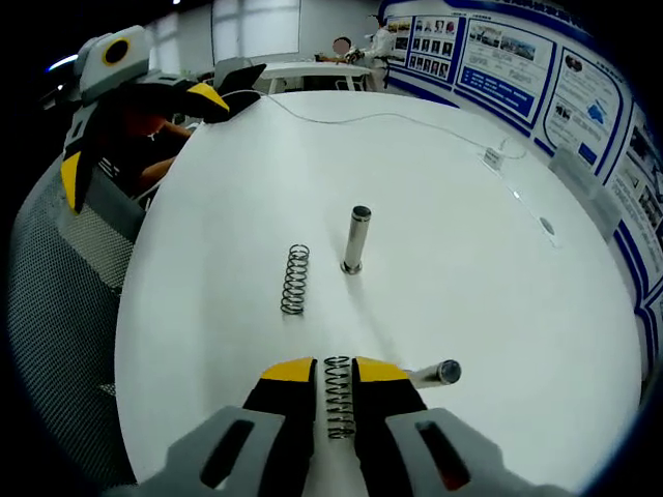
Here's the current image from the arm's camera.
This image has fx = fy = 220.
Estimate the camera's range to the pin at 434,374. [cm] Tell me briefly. Close to 7.8 centimetres.
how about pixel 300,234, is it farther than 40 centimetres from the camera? No
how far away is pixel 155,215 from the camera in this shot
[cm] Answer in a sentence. Its depth is about 19.4 centimetres.
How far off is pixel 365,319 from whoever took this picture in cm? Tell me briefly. 14.6 centimetres from the camera.
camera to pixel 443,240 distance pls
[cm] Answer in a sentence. Pixel 443,240 sits about 19.6 centimetres away.
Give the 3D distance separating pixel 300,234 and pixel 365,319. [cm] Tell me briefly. Looks like 9.1 centimetres.
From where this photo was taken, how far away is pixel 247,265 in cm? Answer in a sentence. Its depth is about 16.5 centimetres.
